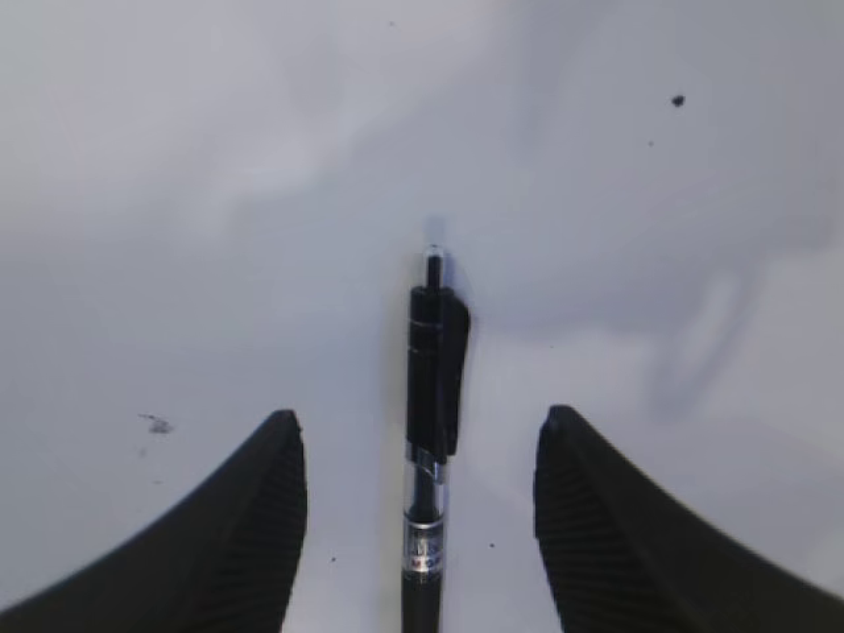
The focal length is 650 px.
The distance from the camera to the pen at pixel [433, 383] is 169 mm.
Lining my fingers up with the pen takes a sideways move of 5 mm right.
